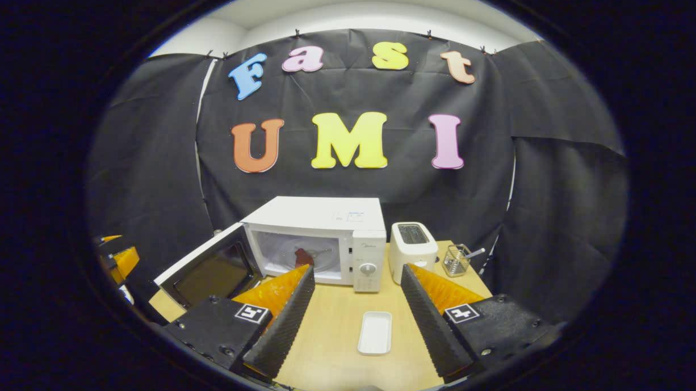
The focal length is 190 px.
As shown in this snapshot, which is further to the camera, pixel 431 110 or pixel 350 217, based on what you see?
pixel 431 110

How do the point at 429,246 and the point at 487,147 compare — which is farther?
the point at 487,147

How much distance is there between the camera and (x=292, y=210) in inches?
22.69

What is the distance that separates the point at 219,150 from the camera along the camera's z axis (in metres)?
0.852

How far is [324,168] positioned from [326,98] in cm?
42.1

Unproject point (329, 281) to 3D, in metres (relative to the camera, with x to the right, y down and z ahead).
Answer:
(-0.059, 0.307, 0.512)

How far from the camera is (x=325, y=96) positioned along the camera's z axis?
2.629 ft

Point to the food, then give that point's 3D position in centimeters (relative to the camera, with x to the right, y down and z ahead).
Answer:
(302, 256), at (-16.4, 24.8, 60.3)

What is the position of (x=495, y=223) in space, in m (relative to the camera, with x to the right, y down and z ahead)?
(0.878, 0.189, 0.806)

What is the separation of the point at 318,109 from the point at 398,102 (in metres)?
0.405

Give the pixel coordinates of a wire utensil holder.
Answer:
(457,260)

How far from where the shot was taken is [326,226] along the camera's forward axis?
0.459 meters

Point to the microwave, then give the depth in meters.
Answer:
[315,215], 0.529 meters

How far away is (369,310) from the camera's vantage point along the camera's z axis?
412 mm

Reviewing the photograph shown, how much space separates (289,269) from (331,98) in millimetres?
889

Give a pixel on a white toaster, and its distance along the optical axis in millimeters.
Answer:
[413, 242], 540 millimeters

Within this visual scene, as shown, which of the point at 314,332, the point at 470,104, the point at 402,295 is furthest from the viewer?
the point at 470,104

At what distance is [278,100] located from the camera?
0.797 metres

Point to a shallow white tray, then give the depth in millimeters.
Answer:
[375, 332], 320 millimeters

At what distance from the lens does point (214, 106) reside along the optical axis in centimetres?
77.9

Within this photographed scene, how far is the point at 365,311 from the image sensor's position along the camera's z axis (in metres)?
0.406

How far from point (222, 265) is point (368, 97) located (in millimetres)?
972
